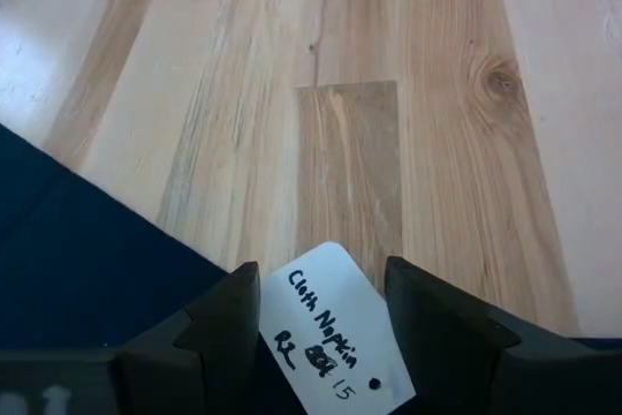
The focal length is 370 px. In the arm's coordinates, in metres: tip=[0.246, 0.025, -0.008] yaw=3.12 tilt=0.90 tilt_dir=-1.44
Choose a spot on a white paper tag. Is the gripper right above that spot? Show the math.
White paper tag: at (324, 315)
Where the gripper would land: (321, 280)
Offset right in the picture ≈ 0.000 m
Offset up in the picture ≈ -0.011 m
Picture right, in the arm's axes = (cos(yaw), sin(yaw)) = (cos(3.12), sin(3.12)) = (-1.000, 0.022)
Picture up, in the arm's axes = (-sin(yaw), cos(yaw)) = (-0.022, -1.000)
Move = offset right × picture right + offset up × picture up = 0.000 × (-1.000, 0.022) + (-0.011) × (-0.022, -1.000) = (0.000, 0.011) m
Target = tip + move = (0.246, 0.025) + (0.000, 0.011) = (0.246, 0.036) m
Length of the move = √(0.000² + 0.011²) = 0.011 m
Lined up (within 0.02 m)? 0.011 < 0.02, so yes
